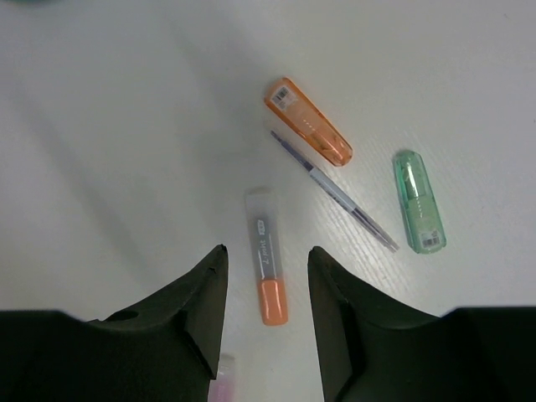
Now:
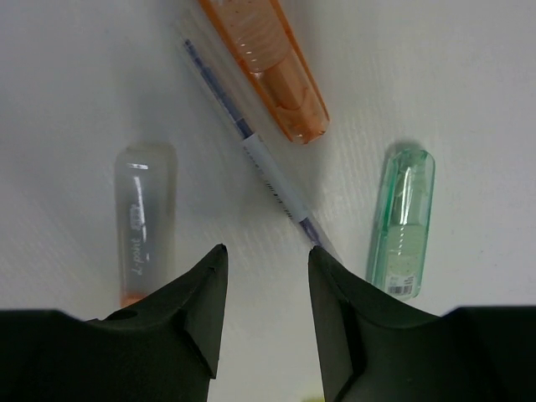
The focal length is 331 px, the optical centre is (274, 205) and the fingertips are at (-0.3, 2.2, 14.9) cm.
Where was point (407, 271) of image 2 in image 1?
[431, 227]
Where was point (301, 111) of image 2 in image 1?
[335, 149]
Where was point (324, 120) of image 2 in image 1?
[349, 150]
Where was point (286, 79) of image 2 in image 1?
[324, 135]
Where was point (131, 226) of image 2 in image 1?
[259, 233]
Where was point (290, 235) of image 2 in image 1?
[349, 221]
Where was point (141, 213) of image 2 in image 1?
[263, 225]
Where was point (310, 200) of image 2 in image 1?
[356, 198]
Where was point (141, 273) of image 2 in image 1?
[268, 262]
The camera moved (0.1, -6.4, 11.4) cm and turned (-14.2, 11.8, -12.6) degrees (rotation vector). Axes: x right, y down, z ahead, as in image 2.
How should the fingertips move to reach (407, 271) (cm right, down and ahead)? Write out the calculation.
In image 1: (431, 227)
Lens distortion: small
Corrected for the turn = (431, 227) rotated by (14.2, -11.8, 12.6) degrees = (355, 171)
Parallax in y = 171 - 271 = -100 px
Pixels from centre = 171 - 205 = -34 px
Depth = (focal length * move down - pixels from centre * move ahead) / parallax = (331 * (-6.4) - (-34) * 11.4) / (-100) = (-2118.4 - (-387.6)) / (-100) = -1730.8 / (-100) = 17.3 cm
Right of the camera = (x - centre x) * depth / focal length = (407 - 274) * 17.3 / 331 = 7.0 cm
Down from the camera = (y - centre y) * depth / focal length = (271 - 205) * 17.3 / 331 = 3.4 cm
Offset = (right, down, depth) - fingertips = (7.0, 3.4, 17.3) - (-0.3, 2.2, 14.9) = (7.3, 1.2, 2.4) cm
If I closed now, would that point be between the fingertips? no
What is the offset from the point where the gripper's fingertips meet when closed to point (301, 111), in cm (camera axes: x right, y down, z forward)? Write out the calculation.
In image 1: (335, 149)
Lens distortion: small
Corrected for the turn = (335, 149) rotated by (14.2, -11.8, 12.6) degrees = (289, 70)
Parallax in y = 70 - 111 = -41 px
Pixels from centre = 70 - 205 = -135 px
Depth = (focal length * move down - pixels from centre * move ahead) / parallax = (331 * (-6.4) - (-135) * 11.4) / (-41) = (-2118.4 - (-1539)) / (-41) = -579.4 / (-41) = 14.1 cm
Right of the camera = (x - centre x) * depth / focal length = (301 - 274) * 14.1 / 331 = 1.2 cm
Down from the camera = (y - centre y) * depth / focal length = (111 - 205) * 14.1 / 331 = -4.0 cm
Offset = (right, down, depth) - fingertips = (1.2, -4.0, 14.1) - (-0.3, 2.2, 14.9) = (1.5, -6.2, -0.8) cm
If I closed now, would that point be between the fingertips? no
